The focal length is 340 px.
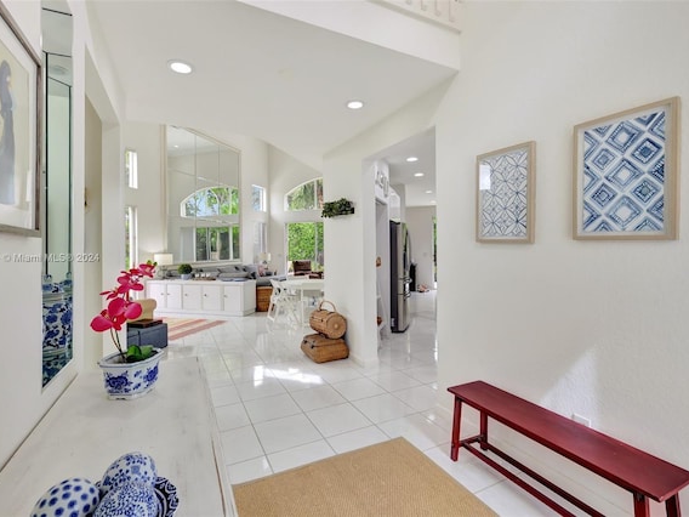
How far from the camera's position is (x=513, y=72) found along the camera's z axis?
2.16m

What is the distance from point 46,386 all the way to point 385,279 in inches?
170

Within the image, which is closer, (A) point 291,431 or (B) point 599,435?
(B) point 599,435

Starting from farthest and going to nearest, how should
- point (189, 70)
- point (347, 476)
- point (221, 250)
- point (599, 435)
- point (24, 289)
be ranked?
point (221, 250)
point (189, 70)
point (347, 476)
point (599, 435)
point (24, 289)

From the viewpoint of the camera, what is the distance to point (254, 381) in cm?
352

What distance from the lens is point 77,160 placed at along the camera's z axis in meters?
1.53

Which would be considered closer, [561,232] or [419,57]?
[561,232]

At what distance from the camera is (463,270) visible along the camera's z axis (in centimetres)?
256

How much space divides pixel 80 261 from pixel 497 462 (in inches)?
104

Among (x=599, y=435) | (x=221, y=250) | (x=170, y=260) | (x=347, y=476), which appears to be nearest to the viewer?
(x=599, y=435)

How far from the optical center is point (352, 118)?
3.39 m

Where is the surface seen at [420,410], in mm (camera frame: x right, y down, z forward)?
(632, 1281, 2887)

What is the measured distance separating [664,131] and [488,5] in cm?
145

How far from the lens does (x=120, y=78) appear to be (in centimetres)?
253

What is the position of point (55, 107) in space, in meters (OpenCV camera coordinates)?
(-1.15, -0.60, 1.31)

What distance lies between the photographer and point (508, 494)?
1916 millimetres

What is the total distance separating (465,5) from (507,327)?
2.30 meters

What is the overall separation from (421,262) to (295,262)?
421 centimetres

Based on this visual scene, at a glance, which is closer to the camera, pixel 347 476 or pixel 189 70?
pixel 347 476

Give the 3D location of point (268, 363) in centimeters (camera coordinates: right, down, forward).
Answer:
(-93, 128, 410)

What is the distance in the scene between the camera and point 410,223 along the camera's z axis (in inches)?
441

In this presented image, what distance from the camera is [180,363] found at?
1645mm

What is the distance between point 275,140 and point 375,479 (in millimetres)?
3572
